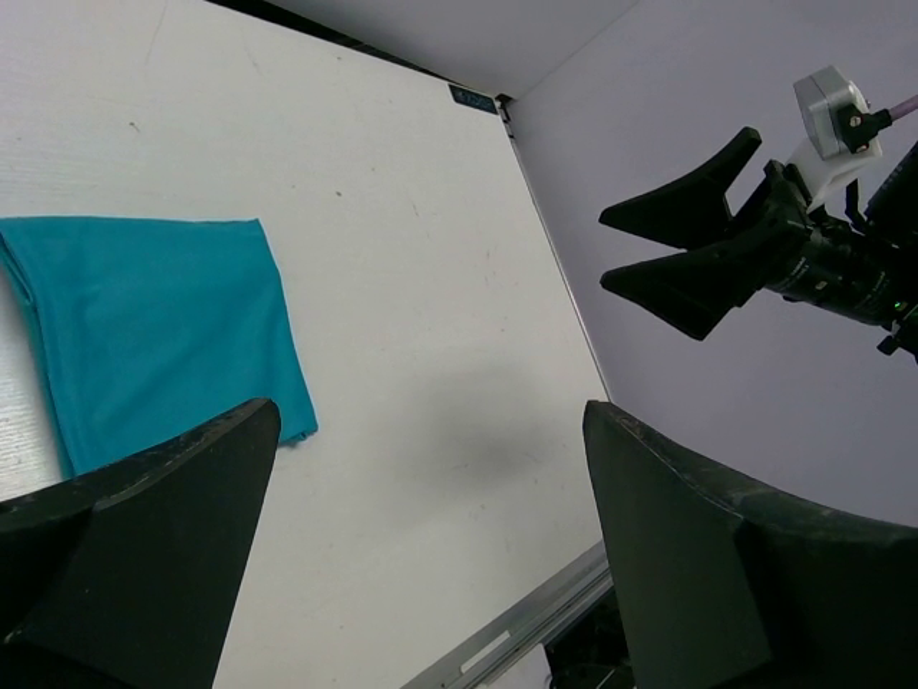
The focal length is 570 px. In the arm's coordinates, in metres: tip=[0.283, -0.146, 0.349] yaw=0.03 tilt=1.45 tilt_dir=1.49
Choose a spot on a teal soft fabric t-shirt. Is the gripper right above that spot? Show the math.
Teal soft fabric t-shirt: at (158, 322)
Where the gripper would land: (100, 563)
Gap right in the image ≈ -0.016 m, after correcting for the viewing angle (in raw pixels, the point is right of the landing spot)
Gap up in the image ≈ 0.162 m
Image right, in the arm's axes = (cos(yaw), sin(yaw)) = (cos(0.03), sin(0.03)) = (1.000, 0.030)
Image up, in the arm's axes = (-sin(yaw), cos(yaw)) = (-0.030, 1.000)
Move = gap right × image right + gap up × image up = -0.016 × (1.000, 0.030) + 0.162 × (-0.030, 1.000) = (-0.021, 0.162) m
Target = tip + move = (0.283, -0.146) + (-0.021, 0.162) = (0.262, 0.016) m
Distance to move = √((-0.021)² + 0.162²) = 0.163 m
Lined up (within 0.02 m)? 0.163 ≥ 0.02, so no
